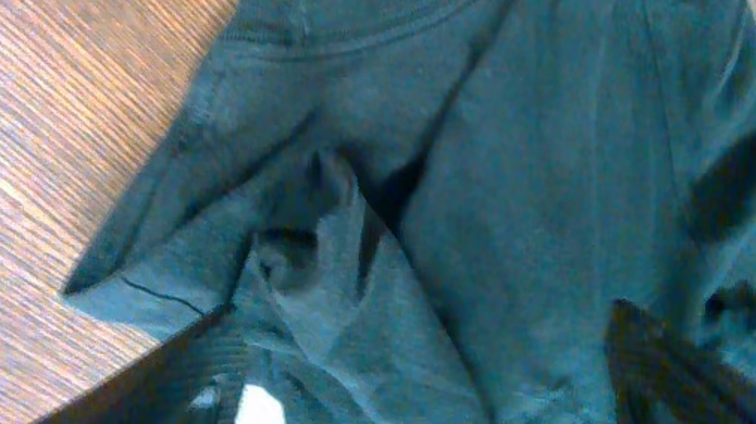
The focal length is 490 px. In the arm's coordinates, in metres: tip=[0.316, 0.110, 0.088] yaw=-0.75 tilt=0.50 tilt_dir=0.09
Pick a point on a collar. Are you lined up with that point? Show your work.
Collar: at (398, 14)
Spot straight below the gripper: (343, 227)
Error right in the picture ≈ 0.023 m
Error up in the picture ≈ 0.080 m
Picture right, in the arm's axes = (cos(yaw), sin(yaw)) = (cos(-0.75), sin(-0.75)) = (0.732, -0.682)
Picture up, in the arm's axes = (-sin(yaw), cos(yaw)) = (0.682, 0.732)
Move = error right · picture right + error up · picture up = 0.023 · (0.732, -0.682) + 0.080 · (0.682, 0.732) = (0.071, 0.043) m
Target = tip + move = (0.316, 0.110) + (0.071, 0.043) = (0.387, 0.153) m
Distance to move = √(0.071² + 0.043²) = 0.083 m
Lined up (within 0.02 m)? 0.083 ≥ 0.02, so no
